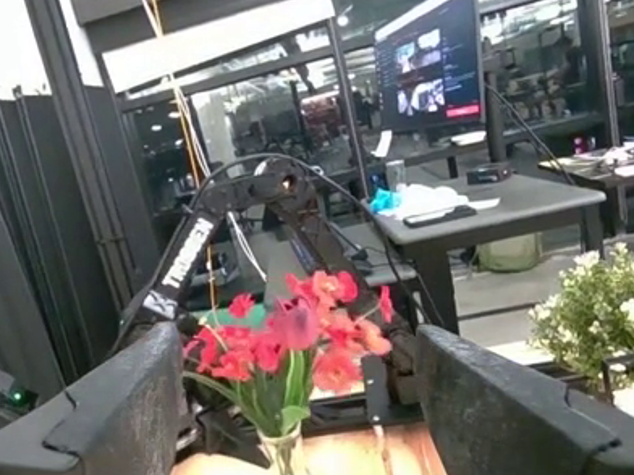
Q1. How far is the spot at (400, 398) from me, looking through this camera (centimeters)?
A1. 75.9 cm

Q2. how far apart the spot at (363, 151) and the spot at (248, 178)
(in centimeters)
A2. 308.3 cm

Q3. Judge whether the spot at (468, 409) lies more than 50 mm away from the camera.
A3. Yes

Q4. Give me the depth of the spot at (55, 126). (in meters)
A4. 2.660 m

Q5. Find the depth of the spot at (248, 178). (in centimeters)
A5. 63.7 cm

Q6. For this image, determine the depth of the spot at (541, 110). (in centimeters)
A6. 369.7 cm

